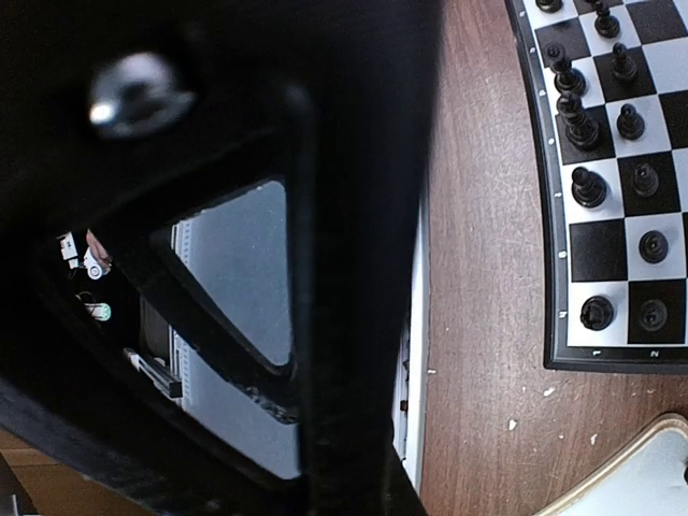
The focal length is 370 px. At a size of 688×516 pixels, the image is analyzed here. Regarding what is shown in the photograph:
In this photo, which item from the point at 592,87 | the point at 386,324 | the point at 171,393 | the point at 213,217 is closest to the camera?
the point at 386,324

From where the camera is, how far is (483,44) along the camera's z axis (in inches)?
8.76

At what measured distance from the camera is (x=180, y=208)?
0.08m

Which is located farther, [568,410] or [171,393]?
[171,393]

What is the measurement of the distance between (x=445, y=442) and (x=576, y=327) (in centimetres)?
12.6

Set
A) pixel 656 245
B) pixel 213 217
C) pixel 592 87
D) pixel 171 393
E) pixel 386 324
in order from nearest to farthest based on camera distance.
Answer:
pixel 386 324 → pixel 656 245 → pixel 592 87 → pixel 213 217 → pixel 171 393

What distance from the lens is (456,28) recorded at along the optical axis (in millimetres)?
239

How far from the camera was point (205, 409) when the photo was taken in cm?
51.7

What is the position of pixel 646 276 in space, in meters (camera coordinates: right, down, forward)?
(0.144, 0.010, 0.136)

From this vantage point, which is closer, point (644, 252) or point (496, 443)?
point (644, 252)

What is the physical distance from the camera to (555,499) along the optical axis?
165 mm

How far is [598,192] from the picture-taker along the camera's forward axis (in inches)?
6.02

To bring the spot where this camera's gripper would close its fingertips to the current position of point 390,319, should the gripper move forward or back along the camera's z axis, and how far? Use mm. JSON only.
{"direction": "back", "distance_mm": 63}

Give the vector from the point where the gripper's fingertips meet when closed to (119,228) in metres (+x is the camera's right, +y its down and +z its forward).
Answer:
(-0.058, -0.061, -0.015)

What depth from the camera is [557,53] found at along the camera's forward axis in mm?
141

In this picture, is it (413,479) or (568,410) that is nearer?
(568,410)

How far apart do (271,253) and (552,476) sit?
0.33m

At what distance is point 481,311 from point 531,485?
0.12 m

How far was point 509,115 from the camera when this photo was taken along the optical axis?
21.1cm

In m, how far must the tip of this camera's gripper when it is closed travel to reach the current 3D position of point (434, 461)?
0.18

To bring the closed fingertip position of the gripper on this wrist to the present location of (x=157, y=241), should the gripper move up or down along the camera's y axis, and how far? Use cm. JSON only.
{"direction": "up", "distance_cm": 5.8}

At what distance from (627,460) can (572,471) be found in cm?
3.6

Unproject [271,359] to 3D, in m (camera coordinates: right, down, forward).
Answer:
(-0.085, 0.113, 0.379)

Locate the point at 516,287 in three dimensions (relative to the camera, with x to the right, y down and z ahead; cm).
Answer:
(10.0, 1.9, 20.4)

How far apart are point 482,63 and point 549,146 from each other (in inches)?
3.60

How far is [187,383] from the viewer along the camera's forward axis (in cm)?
57.6

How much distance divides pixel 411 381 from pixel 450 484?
3.33 inches
